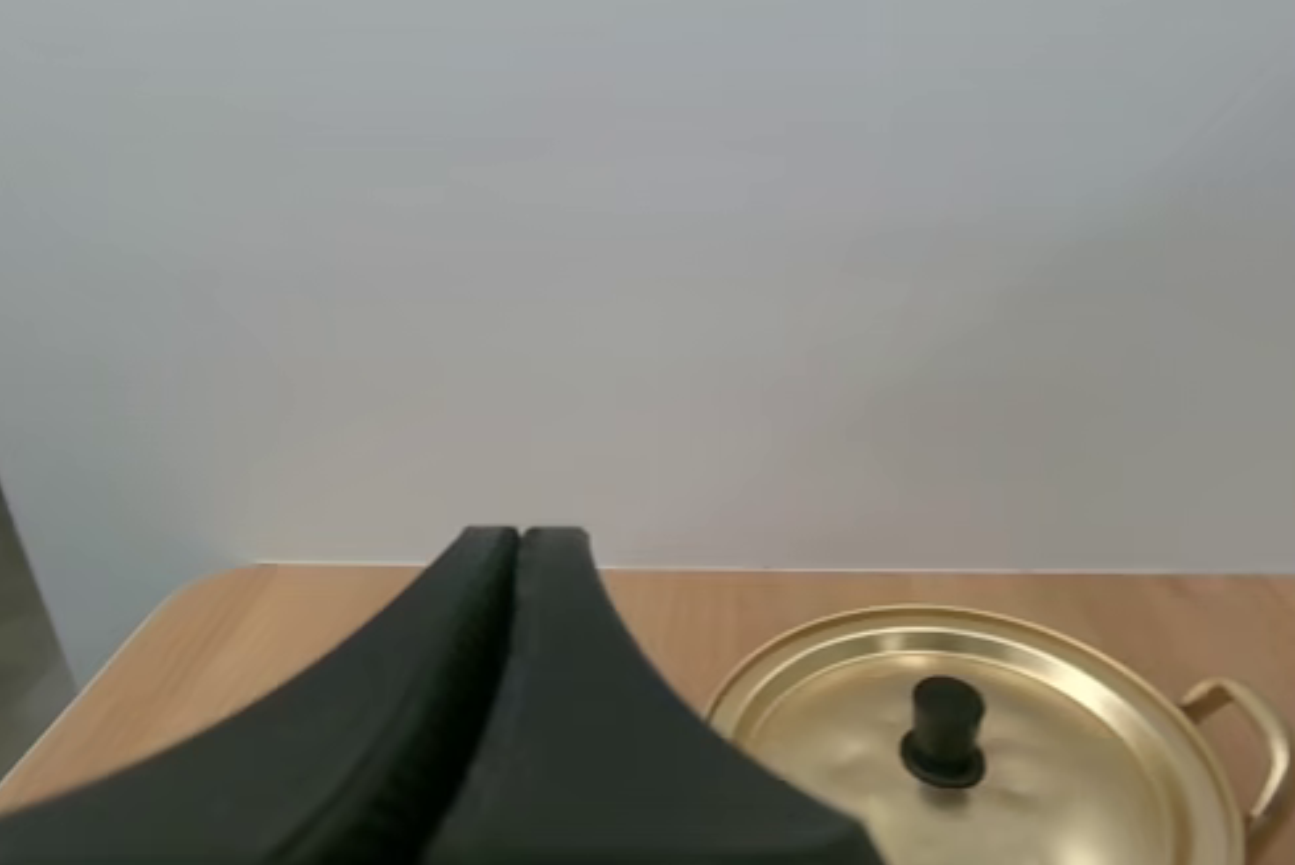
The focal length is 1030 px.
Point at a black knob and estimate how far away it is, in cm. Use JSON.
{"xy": [947, 731], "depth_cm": 31.6}
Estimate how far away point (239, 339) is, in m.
0.553
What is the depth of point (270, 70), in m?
0.494
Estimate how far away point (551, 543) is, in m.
0.123
